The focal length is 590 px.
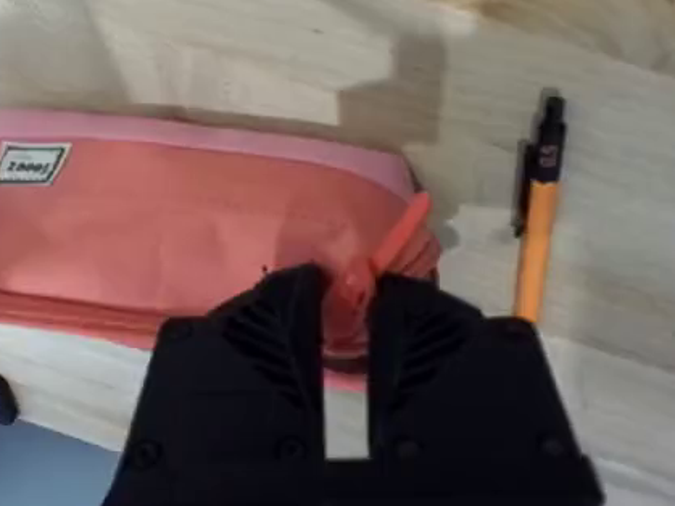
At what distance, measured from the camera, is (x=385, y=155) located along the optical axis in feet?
0.76

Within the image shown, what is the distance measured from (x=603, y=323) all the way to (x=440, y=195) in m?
0.10

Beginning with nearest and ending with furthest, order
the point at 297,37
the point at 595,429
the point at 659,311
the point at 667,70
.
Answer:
the point at 667,70, the point at 297,37, the point at 659,311, the point at 595,429

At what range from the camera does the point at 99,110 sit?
265 mm

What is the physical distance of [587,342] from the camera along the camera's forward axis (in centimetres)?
29.1

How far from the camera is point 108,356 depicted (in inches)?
16.30

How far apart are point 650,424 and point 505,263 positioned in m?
0.14

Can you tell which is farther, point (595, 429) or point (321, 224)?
point (595, 429)

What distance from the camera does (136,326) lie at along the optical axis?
0.22 metres

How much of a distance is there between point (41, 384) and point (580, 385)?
39.5 cm

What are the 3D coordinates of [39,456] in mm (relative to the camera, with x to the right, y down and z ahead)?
(-1074, 736, 2147)

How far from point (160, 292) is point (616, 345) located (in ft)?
0.71

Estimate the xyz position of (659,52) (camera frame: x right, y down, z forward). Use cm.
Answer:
(10.6, -6.6, 19.2)

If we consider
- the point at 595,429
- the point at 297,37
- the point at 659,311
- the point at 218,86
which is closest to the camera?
the point at 297,37

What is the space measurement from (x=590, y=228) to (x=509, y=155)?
0.05m

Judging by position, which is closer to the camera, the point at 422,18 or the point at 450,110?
the point at 422,18

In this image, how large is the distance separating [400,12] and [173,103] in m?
0.11

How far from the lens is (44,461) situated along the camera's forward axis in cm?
213.7

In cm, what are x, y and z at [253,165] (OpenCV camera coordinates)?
(-3.2, -3.4, 22.8)

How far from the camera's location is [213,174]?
0.23 m

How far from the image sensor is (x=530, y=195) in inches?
9.14

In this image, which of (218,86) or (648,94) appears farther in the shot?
(218,86)

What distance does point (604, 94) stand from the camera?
20.6 centimetres
